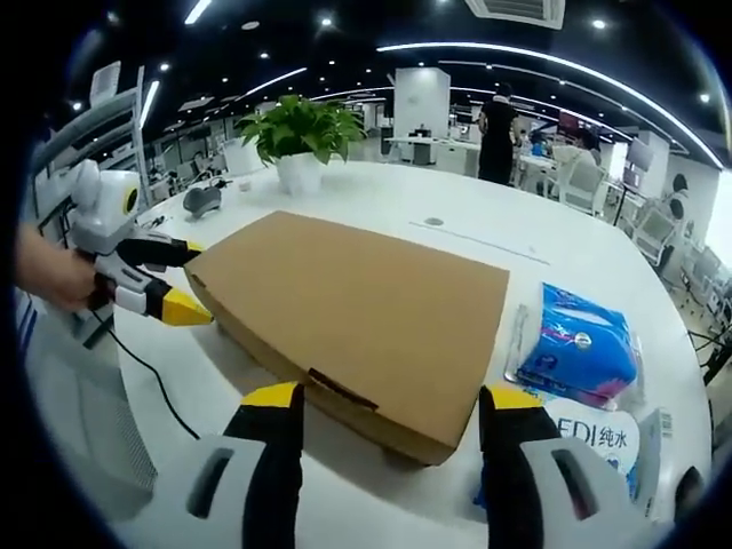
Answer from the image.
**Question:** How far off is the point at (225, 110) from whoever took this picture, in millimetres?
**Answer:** Roughly 4445 millimeters

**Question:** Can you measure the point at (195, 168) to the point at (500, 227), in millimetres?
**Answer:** Roughly 2289 millimeters

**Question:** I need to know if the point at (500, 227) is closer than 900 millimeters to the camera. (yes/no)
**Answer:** Yes

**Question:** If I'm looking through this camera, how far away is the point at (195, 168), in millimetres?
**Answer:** Roughly 1434 millimeters

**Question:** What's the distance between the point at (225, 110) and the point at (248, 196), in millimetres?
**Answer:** Roughly 7131 millimeters

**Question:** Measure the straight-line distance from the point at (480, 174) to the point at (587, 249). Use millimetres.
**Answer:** Roughly 2356 millimeters

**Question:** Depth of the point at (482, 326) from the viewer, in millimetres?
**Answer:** Roughly 131 millimeters

